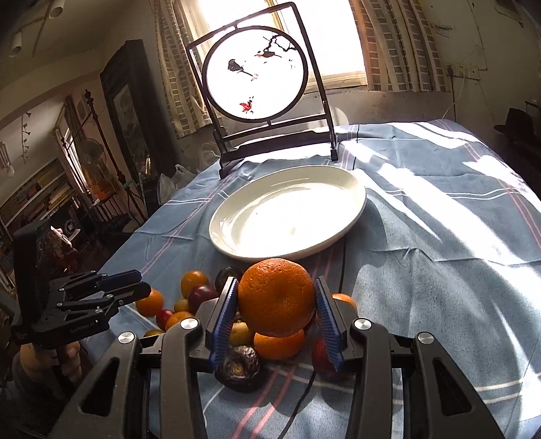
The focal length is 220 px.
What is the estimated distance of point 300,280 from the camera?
11.1 centimetres

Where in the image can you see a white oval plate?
[350,216]

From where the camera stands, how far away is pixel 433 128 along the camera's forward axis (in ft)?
1.718

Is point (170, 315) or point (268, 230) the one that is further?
point (268, 230)

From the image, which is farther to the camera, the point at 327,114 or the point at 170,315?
the point at 327,114

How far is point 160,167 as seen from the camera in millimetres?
1588

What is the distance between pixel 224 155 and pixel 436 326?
0.692m

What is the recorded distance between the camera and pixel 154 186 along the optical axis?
1700 mm

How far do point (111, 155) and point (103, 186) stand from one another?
73.1 cm

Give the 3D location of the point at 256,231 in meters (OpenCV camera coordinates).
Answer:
(-0.023, 0.019, 0.355)

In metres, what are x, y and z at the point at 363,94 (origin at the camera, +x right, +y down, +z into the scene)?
(0.505, -0.696, 0.985)

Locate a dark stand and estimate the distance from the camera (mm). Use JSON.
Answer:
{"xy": [256, 74], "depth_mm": 516}

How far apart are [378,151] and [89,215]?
4049mm

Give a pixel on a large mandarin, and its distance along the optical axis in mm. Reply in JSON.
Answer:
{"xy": [275, 296], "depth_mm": 105}

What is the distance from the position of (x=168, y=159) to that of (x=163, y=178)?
0.376 metres

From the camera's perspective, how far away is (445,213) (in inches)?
9.79

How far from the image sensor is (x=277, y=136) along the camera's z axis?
621 mm

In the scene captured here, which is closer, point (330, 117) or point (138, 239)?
point (138, 239)

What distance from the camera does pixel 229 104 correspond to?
1.898 feet

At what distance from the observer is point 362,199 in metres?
0.288
